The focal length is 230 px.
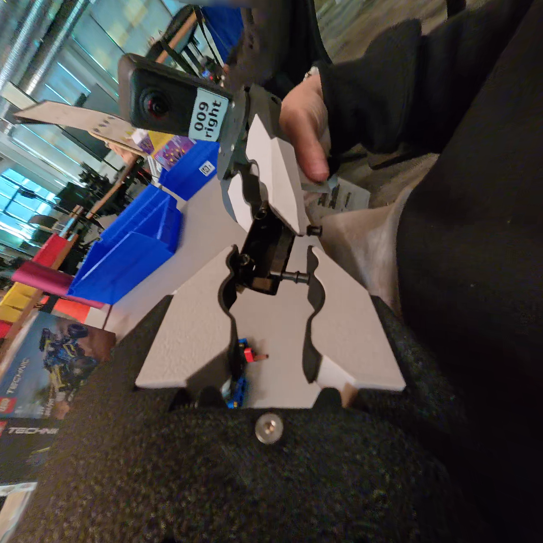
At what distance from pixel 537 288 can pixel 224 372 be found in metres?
0.156

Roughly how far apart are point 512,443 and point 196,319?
0.560 ft

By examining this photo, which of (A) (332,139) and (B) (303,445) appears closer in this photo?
(B) (303,445)

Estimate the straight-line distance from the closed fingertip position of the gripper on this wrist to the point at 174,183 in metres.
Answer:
0.699

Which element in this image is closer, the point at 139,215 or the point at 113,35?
the point at 139,215

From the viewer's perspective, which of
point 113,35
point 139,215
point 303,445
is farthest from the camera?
point 113,35

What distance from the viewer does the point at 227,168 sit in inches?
8.11

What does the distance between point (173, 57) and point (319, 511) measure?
2.965 metres

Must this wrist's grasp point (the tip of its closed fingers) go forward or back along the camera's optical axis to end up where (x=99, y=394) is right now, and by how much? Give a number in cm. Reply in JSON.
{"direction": "back", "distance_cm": 9.3}

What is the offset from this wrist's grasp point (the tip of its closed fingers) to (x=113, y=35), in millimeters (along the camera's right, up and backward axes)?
(-3443, 5132, -4821)

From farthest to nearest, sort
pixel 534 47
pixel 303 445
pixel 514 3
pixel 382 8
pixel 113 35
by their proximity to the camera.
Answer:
pixel 113 35, pixel 382 8, pixel 514 3, pixel 534 47, pixel 303 445

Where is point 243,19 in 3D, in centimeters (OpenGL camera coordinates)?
(-9.4, 85.4, -77.1)

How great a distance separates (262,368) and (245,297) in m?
0.104

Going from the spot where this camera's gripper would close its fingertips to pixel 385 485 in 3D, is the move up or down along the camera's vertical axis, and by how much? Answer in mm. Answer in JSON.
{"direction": "down", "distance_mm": 54}

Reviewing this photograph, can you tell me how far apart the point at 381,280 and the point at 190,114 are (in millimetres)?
249

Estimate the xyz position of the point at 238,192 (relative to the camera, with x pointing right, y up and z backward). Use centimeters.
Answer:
(-2.7, 6.5, -18.9)

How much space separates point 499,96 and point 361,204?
74.9 cm

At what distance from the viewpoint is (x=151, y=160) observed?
3.749 feet

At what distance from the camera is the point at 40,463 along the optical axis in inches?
11.70

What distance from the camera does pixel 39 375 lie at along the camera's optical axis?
35.4 cm

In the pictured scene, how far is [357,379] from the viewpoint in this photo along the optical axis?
0.209 feet

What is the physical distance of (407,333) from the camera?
0.255 ft

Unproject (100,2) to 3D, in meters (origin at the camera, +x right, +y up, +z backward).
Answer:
(-3.498, 5.497, -4.654)

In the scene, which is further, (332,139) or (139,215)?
(139,215)

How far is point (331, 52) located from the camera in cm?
262.8

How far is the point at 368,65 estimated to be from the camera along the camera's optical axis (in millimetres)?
213

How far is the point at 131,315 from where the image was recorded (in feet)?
1.733
